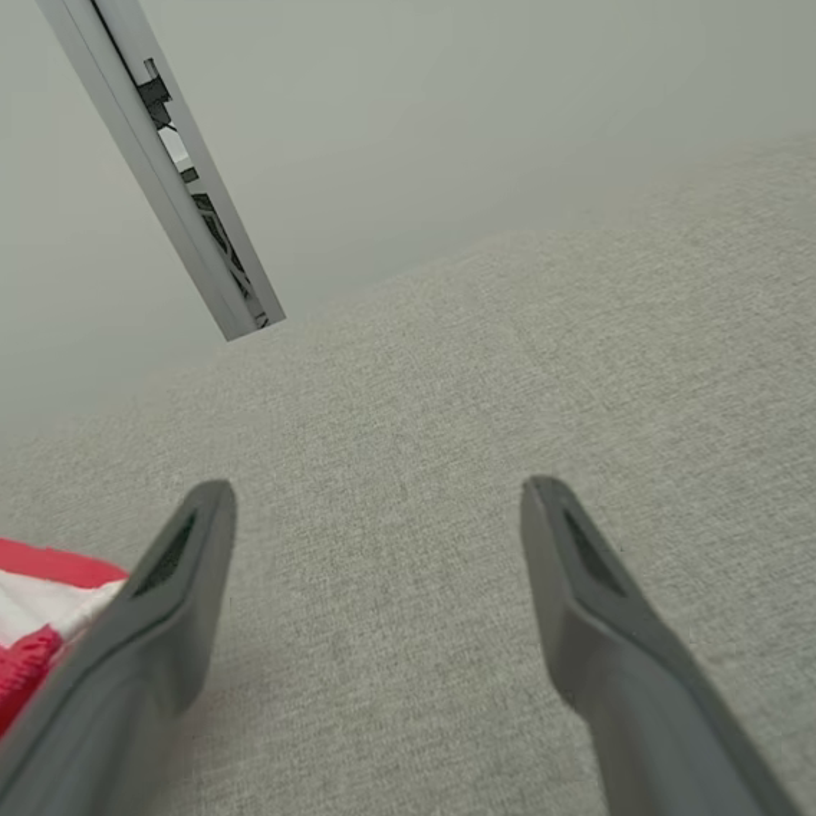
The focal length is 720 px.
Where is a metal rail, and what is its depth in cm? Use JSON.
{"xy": [124, 105], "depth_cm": 58.1}
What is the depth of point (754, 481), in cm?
19.8
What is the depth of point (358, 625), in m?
0.200
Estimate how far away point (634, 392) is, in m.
0.244
